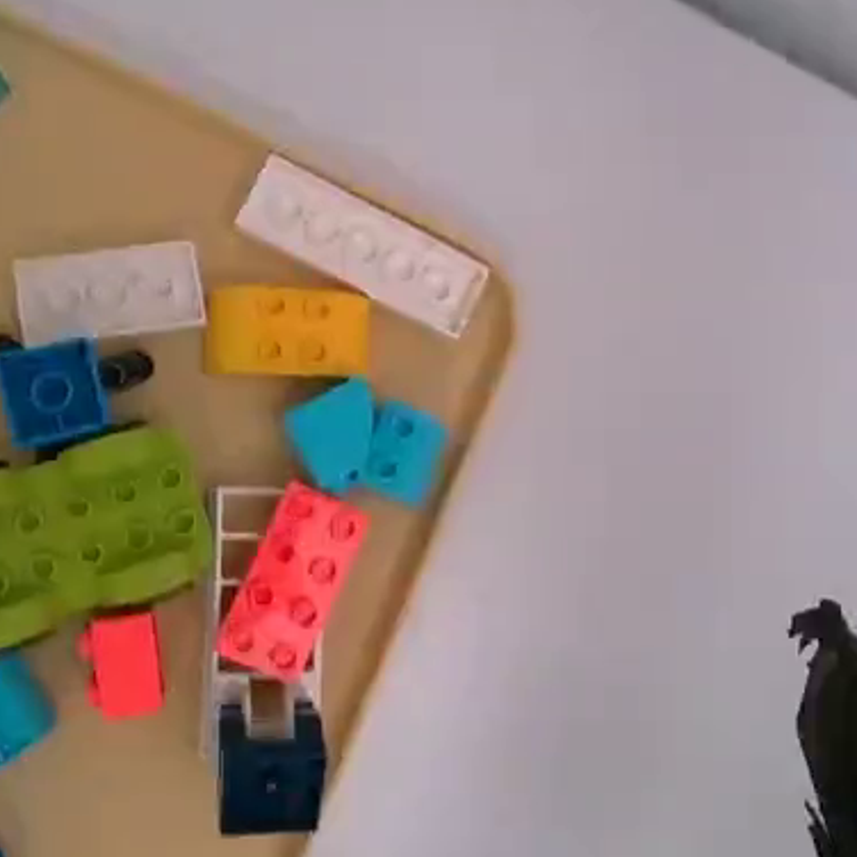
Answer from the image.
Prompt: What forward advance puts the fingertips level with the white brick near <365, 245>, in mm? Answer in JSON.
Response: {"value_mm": 257}

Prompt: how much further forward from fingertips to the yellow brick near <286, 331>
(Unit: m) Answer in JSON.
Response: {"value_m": 0.228}

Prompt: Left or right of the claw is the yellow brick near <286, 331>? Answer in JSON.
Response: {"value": "left"}

